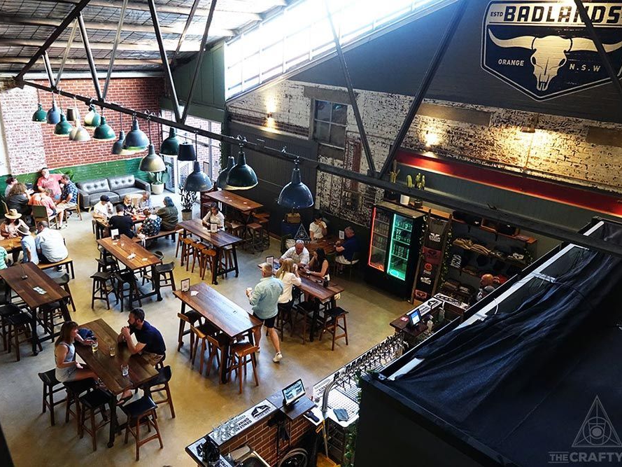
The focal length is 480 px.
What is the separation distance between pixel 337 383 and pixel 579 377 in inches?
108

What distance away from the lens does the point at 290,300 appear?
291 inches

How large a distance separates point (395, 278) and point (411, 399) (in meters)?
6.46

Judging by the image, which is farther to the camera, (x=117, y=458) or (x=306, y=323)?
(x=306, y=323)

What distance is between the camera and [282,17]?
33.1 feet

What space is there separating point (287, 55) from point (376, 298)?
17.9 ft

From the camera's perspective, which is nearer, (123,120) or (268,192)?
(268,192)

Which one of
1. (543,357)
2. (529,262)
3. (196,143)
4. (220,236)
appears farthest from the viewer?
(196,143)

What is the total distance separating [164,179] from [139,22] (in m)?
5.38

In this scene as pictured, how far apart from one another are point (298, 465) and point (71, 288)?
18.2 feet

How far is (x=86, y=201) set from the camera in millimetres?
12341

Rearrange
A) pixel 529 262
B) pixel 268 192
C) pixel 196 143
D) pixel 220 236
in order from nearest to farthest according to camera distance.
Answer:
pixel 529 262, pixel 220 236, pixel 268 192, pixel 196 143

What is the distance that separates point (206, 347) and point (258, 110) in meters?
6.13

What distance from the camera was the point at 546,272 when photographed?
4.70 meters

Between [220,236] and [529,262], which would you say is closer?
[529,262]

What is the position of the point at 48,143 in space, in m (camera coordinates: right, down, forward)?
(-6.68, -2.28, 12.14)

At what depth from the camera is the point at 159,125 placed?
46.1 feet

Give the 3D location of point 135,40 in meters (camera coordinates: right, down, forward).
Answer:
(-3.83, -4.20, 10.43)

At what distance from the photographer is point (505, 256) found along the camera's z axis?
7529 mm

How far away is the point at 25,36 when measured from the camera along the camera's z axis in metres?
8.73

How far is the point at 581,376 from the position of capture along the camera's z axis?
2.89 m

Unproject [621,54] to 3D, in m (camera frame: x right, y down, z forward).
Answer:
(3.81, -2.19, 5.98)

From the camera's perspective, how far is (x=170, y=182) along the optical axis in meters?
14.3
